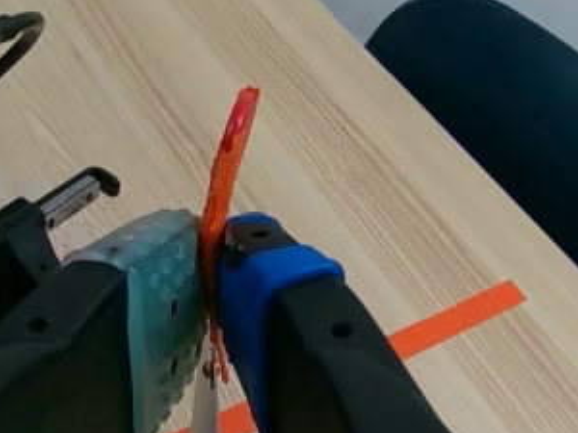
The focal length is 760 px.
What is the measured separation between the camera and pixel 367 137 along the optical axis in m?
0.626

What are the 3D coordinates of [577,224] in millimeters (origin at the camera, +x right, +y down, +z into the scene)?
(233, 6, 610)

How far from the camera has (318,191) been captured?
0.572 metres

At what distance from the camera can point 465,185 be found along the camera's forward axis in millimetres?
613

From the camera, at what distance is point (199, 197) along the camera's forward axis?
542 mm

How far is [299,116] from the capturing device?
0.625 metres

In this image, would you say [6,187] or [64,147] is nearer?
[6,187]

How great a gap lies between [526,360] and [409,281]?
9.5 centimetres

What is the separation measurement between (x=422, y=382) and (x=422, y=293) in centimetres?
7.2

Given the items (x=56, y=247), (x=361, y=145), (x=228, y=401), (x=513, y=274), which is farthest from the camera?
(x=361, y=145)

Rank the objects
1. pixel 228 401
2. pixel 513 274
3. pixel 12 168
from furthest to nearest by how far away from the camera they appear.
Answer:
pixel 513 274
pixel 12 168
pixel 228 401

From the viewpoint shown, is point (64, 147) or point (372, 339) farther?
point (64, 147)

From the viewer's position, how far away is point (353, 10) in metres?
1.002

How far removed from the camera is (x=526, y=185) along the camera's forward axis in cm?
63.7

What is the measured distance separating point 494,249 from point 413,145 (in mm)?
116

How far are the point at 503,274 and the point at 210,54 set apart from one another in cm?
30.6

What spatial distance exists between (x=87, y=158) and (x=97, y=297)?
1.536 feet

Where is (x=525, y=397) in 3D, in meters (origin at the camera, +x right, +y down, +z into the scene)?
(0.153, 0.118, 0.488)

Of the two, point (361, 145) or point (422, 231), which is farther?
point (361, 145)

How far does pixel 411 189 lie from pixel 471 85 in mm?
135

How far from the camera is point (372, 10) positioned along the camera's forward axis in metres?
1.001

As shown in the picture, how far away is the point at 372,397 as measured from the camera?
0.249ft

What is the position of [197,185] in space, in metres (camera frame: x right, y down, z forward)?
(-0.067, -0.022, 0.549)
